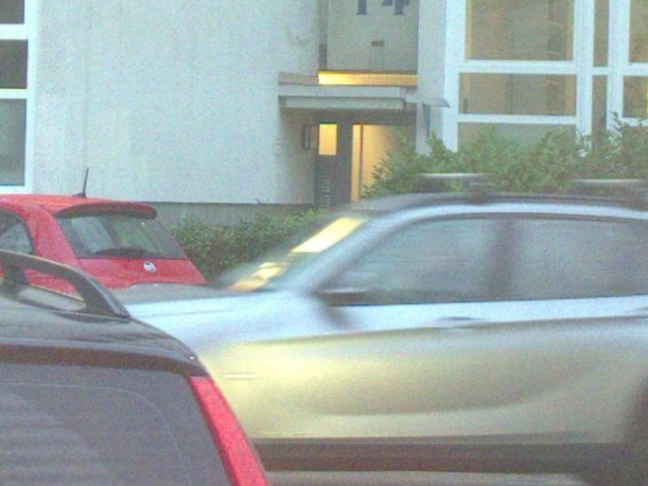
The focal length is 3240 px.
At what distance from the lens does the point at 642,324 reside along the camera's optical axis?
15469 millimetres

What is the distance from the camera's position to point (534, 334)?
1532cm

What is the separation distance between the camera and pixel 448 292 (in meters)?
15.2

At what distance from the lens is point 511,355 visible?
603 inches

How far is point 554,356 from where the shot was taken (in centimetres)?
1535

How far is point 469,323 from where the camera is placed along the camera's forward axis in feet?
50.3

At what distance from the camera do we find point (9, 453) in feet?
16.8

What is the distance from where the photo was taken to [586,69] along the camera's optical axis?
1380 inches

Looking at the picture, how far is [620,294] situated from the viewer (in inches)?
616

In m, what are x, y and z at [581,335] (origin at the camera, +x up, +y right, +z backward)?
(-0.43, 1.21, -15.39)
